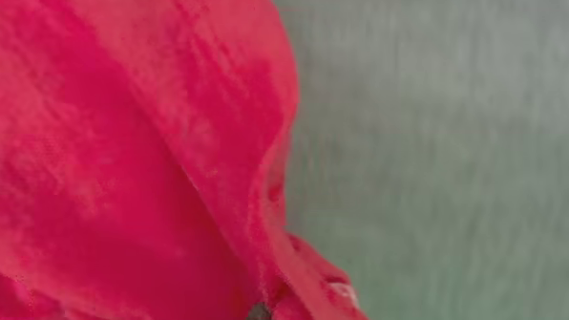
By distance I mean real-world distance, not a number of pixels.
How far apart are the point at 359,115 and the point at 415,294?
0.048 m

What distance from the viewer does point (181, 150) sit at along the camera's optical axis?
11.5cm

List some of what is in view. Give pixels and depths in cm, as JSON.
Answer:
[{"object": "garment", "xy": [51, 128], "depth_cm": 11.9}]

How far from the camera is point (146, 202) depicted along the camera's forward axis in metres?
0.116

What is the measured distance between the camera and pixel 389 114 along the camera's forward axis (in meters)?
0.123

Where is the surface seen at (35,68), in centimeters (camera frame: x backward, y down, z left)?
(-12.2, -2.3, 6.2)

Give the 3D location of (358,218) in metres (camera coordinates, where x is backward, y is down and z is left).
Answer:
(-0.121, 0.015, -0.019)

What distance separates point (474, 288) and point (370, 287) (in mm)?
27

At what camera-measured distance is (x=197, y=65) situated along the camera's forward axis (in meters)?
0.117

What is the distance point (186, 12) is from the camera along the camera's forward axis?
4.67 inches

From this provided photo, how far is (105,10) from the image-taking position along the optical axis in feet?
0.397

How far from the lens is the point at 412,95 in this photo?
0.404 feet

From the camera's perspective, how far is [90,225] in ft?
0.376

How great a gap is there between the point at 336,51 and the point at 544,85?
0.173 feet

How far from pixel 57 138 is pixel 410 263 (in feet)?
0.309
